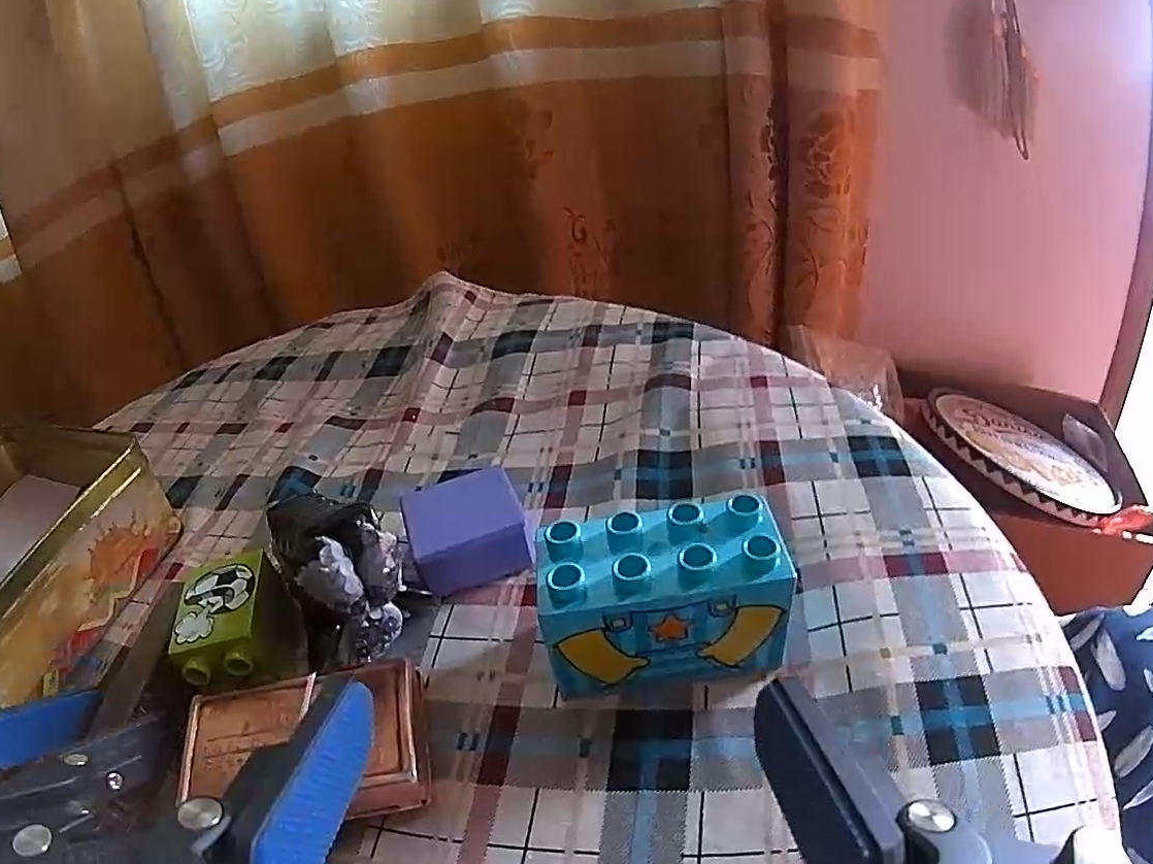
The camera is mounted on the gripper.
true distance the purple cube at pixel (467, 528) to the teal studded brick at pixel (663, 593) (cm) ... 8
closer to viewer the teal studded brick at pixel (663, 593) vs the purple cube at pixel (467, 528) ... teal studded brick
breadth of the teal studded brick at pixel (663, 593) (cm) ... 6
